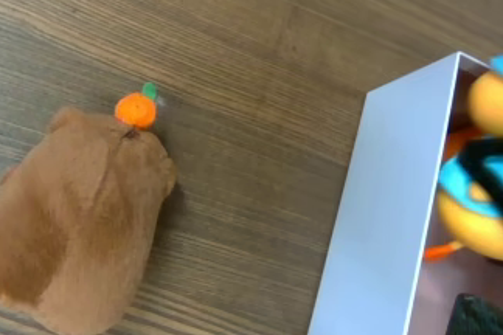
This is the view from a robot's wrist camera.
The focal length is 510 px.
Edge to edge, the brown plush spans 7.7 cm.
The brown plush is at a depth of 21.7 cm.
